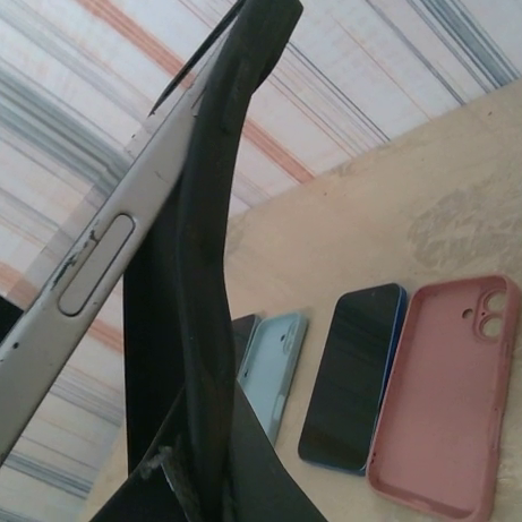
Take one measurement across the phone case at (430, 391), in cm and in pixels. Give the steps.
Physical size ~ 7.3 cm
Opposite edges: (387, 386), (504, 402)
Size in pixels = sqrt((504 - 387)**2 + (402 - 386)**2) = 118 px
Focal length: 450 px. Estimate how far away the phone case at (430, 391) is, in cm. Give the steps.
Distance from the camera = focal length * physical size / size in pixels = 450 * 7.3 / 118 = 27.8 cm
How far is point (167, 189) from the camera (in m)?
0.084
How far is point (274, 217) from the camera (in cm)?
65.0
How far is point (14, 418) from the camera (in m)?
0.069
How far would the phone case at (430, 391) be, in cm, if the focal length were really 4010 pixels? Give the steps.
Distance from the camera = focal length * physical size / size in pixels = 4010 * 7.3 / 118 = 248.1 cm
